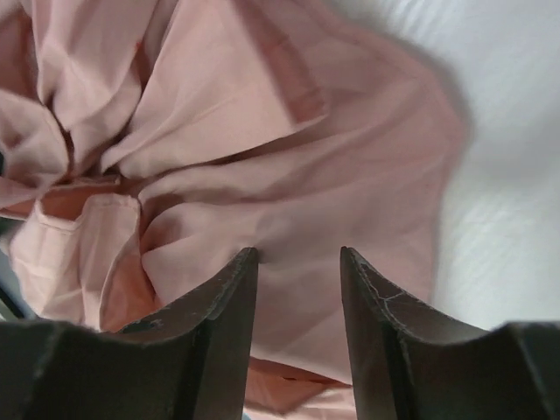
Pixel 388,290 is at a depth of 97 millimeters.
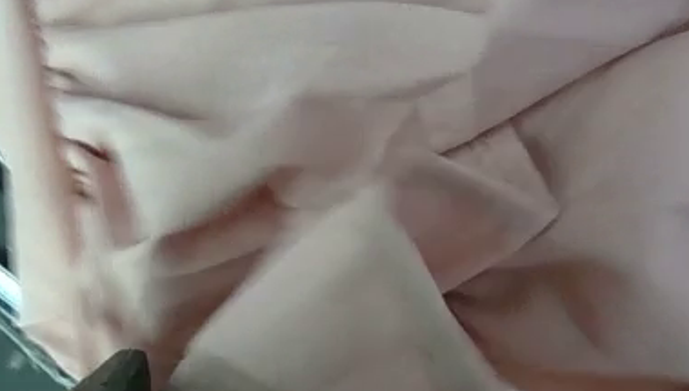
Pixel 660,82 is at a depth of 162 millimeters.
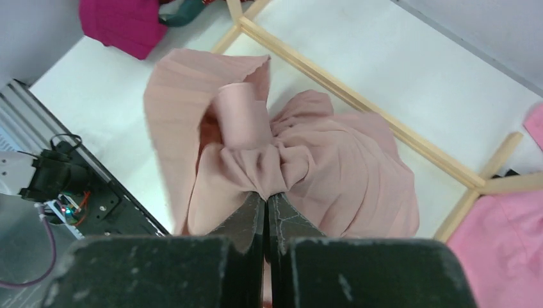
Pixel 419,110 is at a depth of 567 millimeters.
